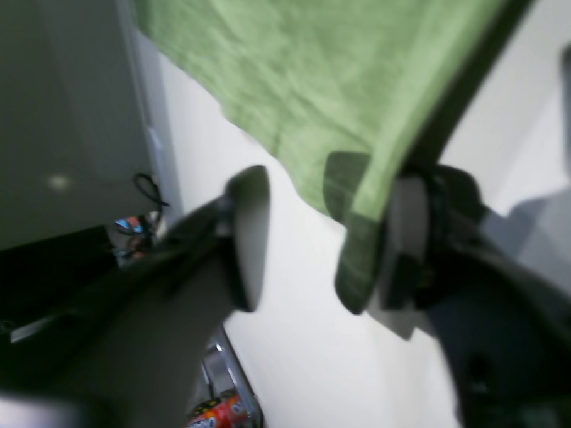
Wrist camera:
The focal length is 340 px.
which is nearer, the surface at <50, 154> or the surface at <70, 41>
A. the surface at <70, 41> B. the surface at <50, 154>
A
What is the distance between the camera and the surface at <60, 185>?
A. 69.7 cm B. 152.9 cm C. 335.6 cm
A
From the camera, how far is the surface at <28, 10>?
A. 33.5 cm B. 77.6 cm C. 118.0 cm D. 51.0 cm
D
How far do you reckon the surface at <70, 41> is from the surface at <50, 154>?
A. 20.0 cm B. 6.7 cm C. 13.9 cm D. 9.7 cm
A
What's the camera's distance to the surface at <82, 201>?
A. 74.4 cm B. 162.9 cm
A
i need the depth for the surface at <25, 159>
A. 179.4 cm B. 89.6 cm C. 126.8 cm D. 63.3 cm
D
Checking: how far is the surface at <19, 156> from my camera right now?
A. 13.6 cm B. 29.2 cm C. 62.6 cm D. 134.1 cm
C
